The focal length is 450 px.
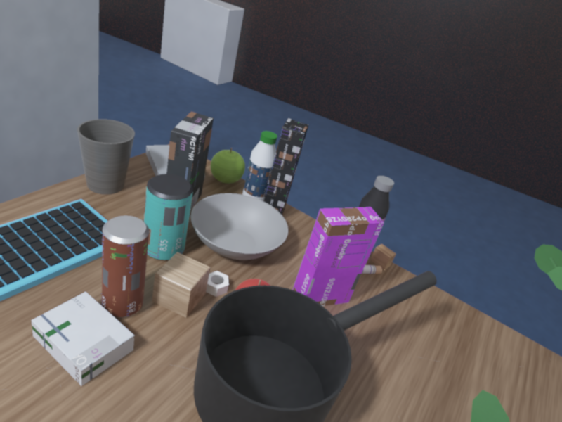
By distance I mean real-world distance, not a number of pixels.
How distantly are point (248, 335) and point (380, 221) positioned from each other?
0.789 ft

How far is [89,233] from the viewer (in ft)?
2.240

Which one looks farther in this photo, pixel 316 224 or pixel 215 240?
pixel 215 240

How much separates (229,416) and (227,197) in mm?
423

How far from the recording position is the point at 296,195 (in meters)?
2.203

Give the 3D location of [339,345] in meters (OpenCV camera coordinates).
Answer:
(0.070, 0.161, 0.534)

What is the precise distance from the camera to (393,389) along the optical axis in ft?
1.956

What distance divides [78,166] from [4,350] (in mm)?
750

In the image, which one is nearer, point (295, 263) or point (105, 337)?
point (105, 337)

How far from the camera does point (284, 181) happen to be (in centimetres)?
80.8

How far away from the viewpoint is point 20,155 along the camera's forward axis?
3.348ft

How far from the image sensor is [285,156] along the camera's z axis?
783 mm

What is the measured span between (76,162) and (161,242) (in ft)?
2.083

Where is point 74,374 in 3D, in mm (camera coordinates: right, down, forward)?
(-231, 183, 501)

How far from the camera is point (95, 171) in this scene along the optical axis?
76.4 centimetres

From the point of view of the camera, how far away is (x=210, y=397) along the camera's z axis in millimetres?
467

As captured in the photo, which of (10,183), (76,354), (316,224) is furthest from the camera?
(10,183)

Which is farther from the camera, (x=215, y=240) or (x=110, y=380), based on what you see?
(x=215, y=240)

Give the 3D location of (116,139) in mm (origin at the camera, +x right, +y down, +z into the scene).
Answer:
(-300, -130, 813)

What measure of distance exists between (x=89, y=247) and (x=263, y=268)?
0.268 meters

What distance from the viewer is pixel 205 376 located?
467 millimetres

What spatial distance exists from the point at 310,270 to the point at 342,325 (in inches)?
4.80

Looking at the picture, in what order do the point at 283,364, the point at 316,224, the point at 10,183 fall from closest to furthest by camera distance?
the point at 283,364, the point at 316,224, the point at 10,183
